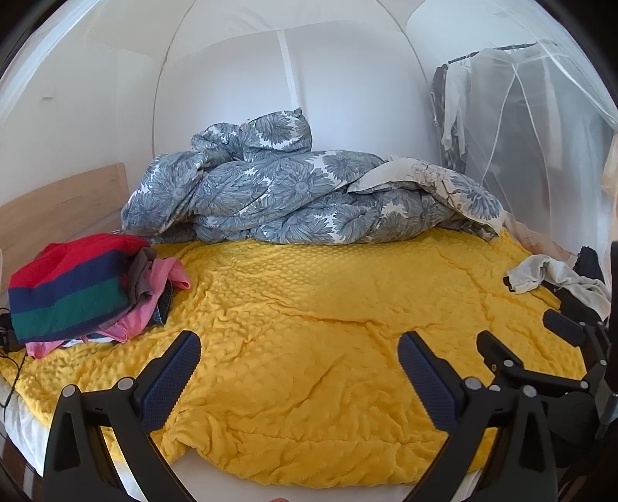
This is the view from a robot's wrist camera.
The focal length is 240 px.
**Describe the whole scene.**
A bed covered with a quilted yellow blanket sits inside a white mesh canopy, with a bunched-up blue-grey and white floral duvet at the back. On the left is a pile of folded fabric topped by a red, navy and green striped piece, and on the right are some white and black fabrics, with clothes hanging behind the mesh. Black gripper jaws are visible in the foreground.

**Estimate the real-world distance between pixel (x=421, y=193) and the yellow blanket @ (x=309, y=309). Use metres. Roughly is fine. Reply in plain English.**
Around 0.50 m, point to point.

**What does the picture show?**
It shows a bed with a yellow blanket, a bunched floral duvet and piles of fabric under a white mesh canopy, with black grippers in front.

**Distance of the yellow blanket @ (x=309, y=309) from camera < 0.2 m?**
No

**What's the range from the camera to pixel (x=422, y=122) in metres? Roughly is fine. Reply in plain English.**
Around 1.12 m.

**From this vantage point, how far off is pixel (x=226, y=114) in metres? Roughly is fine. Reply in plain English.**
The camera is 1.01 m from pixel (x=226, y=114).

